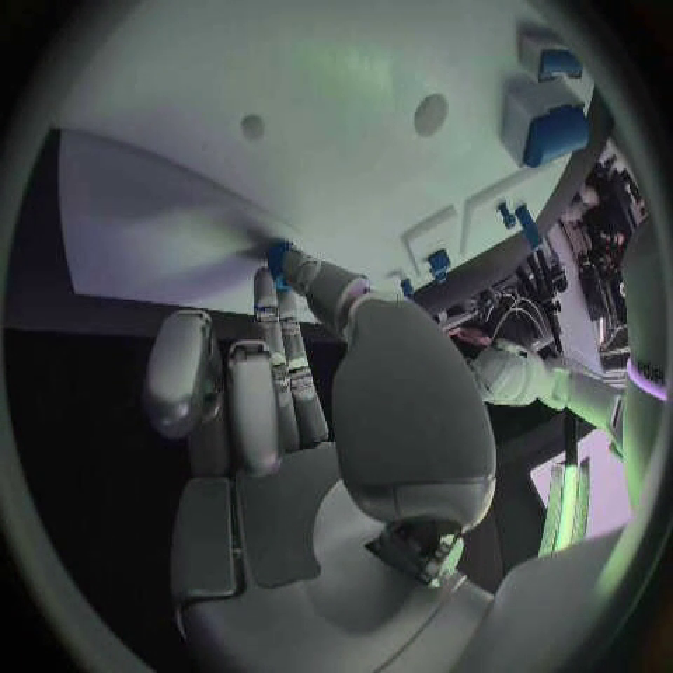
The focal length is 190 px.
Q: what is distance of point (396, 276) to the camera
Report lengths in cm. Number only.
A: 22.9
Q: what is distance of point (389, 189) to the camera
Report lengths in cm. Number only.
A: 9.7
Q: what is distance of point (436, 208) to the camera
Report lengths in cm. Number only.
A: 12.8
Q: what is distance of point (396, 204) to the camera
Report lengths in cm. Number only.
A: 11.2
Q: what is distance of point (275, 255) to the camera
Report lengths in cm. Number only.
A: 11.4
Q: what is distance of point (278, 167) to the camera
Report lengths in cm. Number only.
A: 6.6
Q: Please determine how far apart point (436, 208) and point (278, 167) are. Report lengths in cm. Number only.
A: 12.9
